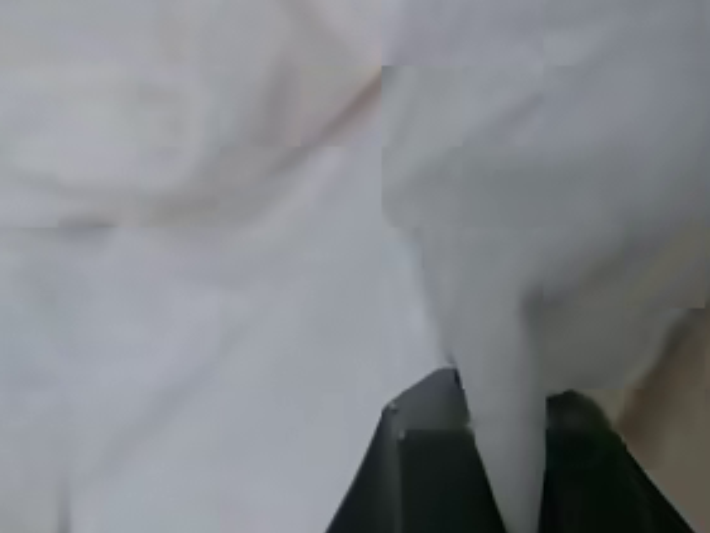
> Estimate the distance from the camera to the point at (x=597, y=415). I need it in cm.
7.5 cm
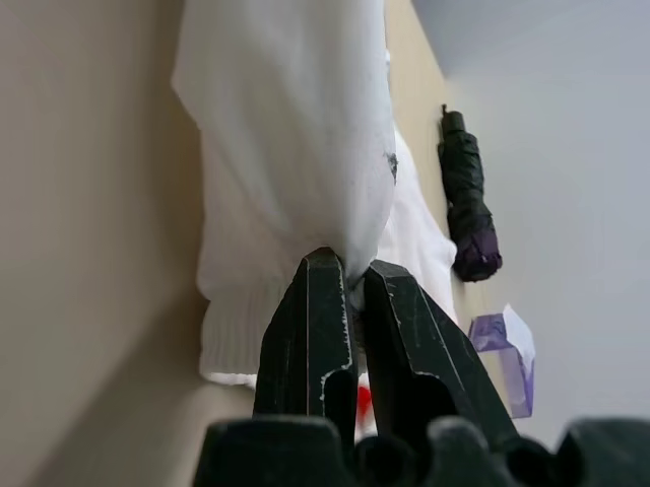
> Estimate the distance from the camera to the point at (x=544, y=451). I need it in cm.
5.0 cm
